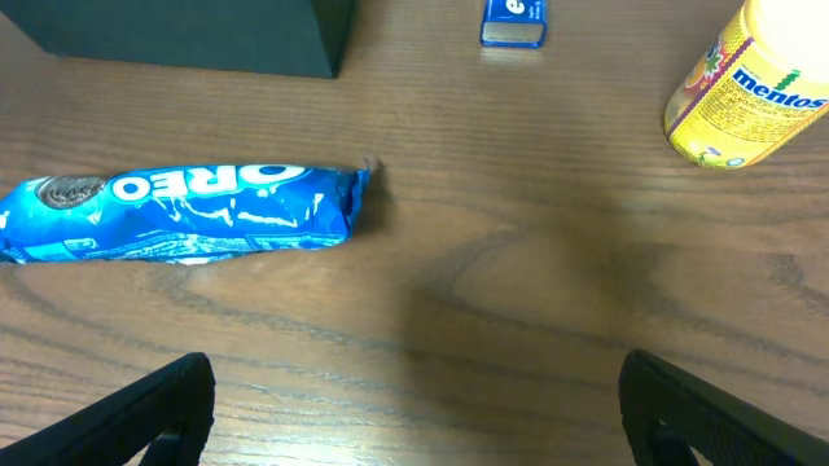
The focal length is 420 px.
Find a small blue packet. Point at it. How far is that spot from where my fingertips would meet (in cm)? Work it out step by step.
Where the fingertips would meet: at (409, 385), depth ~ 9.5 cm
Small blue packet: at (514, 21), depth ~ 24.7 cm
Forward = object depth - fingertip depth = 24.7 - 9.5 = 15.2 cm
Right of the fingertips ~ 6.2 cm
Down from the fingertips ~ -15.9 cm
Straight-line distance = sqrt(forward**2 + right**2 + down**2) = sqrt(15.2**2 + 6.2**2 + (-15.9)**2) = 22.9 cm
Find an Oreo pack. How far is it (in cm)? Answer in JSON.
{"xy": [175, 212], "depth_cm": 18.3}
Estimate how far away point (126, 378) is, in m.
0.199
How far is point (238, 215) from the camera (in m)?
0.182
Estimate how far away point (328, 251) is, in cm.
21.9
